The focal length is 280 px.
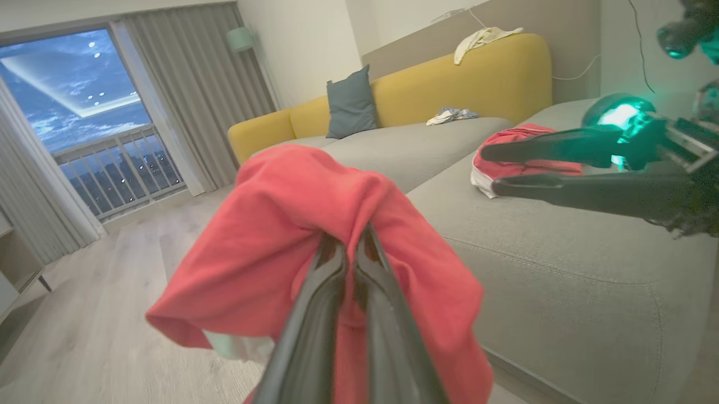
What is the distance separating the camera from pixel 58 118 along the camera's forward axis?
2538 mm

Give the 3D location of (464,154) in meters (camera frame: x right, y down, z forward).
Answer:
(0.393, -0.142, 1.002)

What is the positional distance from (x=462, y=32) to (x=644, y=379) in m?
1.68

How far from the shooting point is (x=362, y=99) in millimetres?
1867

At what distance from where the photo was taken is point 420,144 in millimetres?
1121

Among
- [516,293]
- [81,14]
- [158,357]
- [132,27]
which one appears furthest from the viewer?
[132,27]

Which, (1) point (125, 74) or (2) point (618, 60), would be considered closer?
(2) point (618, 60)

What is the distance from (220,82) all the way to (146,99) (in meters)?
0.79

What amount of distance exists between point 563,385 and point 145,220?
353.8 centimetres

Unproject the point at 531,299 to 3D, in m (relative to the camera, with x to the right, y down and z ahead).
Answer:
(0.260, 0.158, 0.402)

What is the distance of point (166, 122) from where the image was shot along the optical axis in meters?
3.04

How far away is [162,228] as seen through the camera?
93.90 inches

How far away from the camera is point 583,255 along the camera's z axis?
1.211ft

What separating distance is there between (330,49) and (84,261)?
2.71 m

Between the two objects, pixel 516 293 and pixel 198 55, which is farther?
pixel 198 55

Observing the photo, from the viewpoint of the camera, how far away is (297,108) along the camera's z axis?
2.71 metres

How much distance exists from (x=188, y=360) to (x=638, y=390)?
43.22 inches

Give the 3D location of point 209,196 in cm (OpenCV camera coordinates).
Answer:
(-163.1, 3.5, 303.5)

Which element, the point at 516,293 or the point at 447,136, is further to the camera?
the point at 447,136

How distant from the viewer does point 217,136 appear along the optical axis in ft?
10.80

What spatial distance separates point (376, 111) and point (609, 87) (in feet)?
4.09

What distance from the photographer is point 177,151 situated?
3.13m

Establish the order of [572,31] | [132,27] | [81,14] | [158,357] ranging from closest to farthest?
[158,357]
[572,31]
[81,14]
[132,27]
